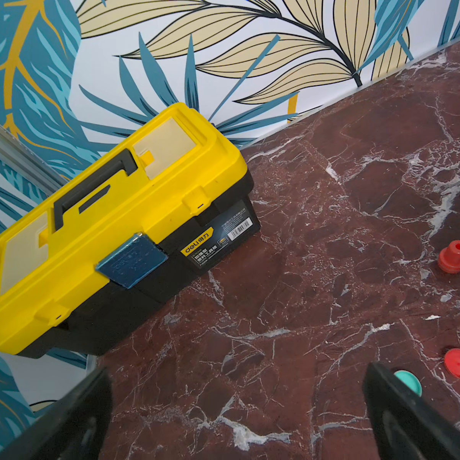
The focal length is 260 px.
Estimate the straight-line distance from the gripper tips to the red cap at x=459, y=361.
28.9 centimeters
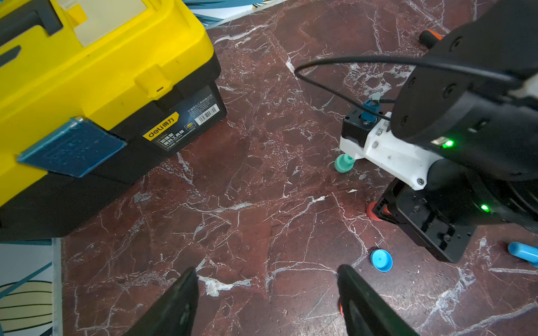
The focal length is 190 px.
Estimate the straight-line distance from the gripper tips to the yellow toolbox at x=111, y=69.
21.7 centimeters
